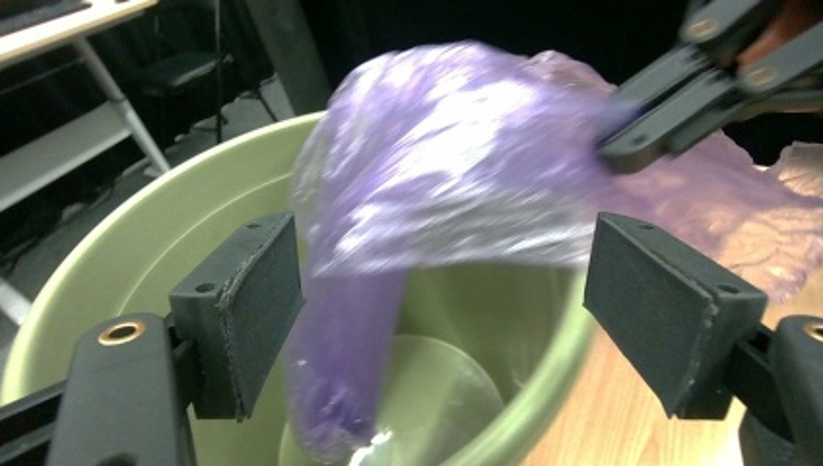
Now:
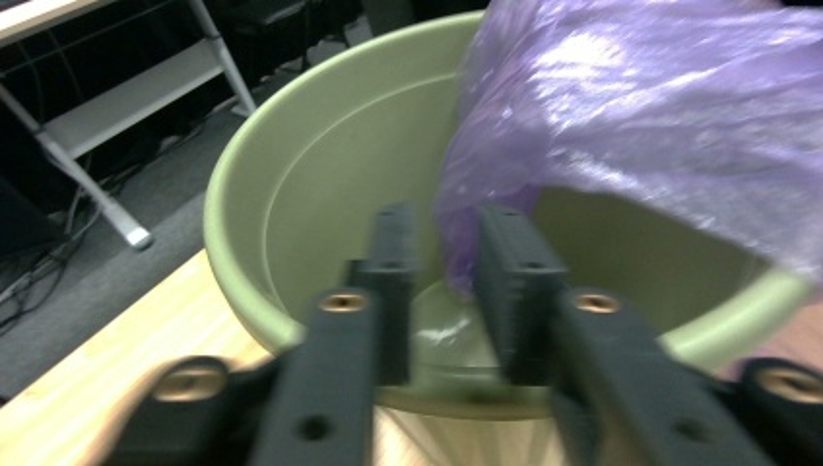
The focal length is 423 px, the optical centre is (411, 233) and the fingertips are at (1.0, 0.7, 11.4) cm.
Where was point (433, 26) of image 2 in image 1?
[288, 124]
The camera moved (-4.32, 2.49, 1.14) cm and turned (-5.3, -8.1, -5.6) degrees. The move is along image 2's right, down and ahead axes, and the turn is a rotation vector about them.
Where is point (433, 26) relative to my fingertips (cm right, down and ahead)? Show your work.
Same point in image 1: (288, 124)
Lens distortion: small
With the camera's turn undone = (288, 124) rotated by (5.3, 8.1, 5.6) degrees = (361, 76)
Parallax in x = 361 - 433 = -72 px
Pixels from centre = 361 - 411 = -50 px
Depth = (focal length * move right - pixels from centre * move ahead) / parallax = (423 * (-4.32) - (-50) * 1.14) / (-72) = (-1827.36 - (-57)) / (-72) = -1770.36 / (-72) = 24.6 cm
Right of the camera = (x - centre x) * depth / focal length = (433 - 411) * 24.6 / 423 = 1.3 cm
Down from the camera = (y - centre y) * depth / focal length = (26 - 233) * 24.6 / 423 = -12.0 cm
Offset = (right, down, depth) - fingertips = (1.3, -12.0, 24.6) - (1.0, 0.7, 11.4) = (0.3, -12.7, 13.2) cm
Between the fingers? no
